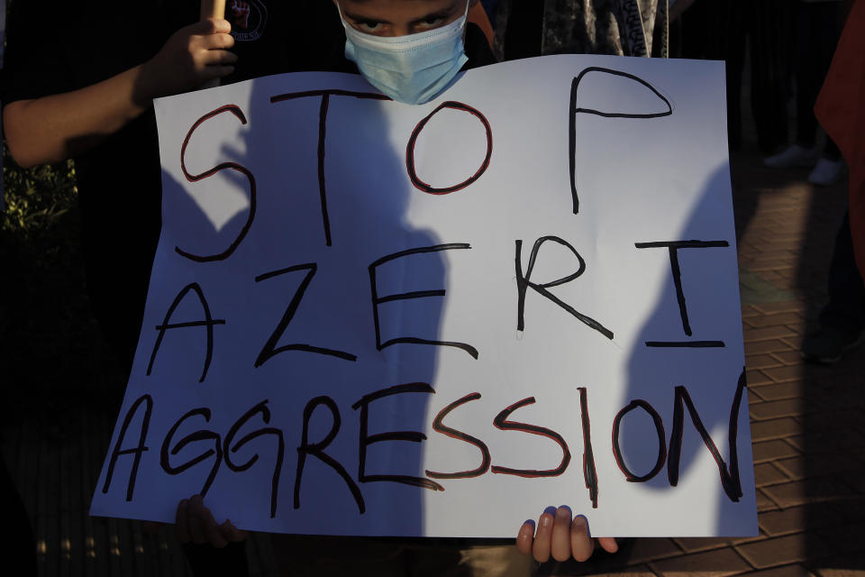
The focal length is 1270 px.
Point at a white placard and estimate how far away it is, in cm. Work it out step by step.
Position in the image: (442, 308)
Edge pixels: (141, 335), (735, 281)
Apparent size = sqrt((735 - 141)**2 + (335 - 281)**2) = 596 px
Actual size ~ 63.0 cm
Distance = focal length * actual size / apparent size = 1270 * 63.0 / 596 = 134.2 cm
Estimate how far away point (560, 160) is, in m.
1.350
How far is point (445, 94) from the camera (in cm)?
138.2
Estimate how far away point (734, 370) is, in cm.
129.4
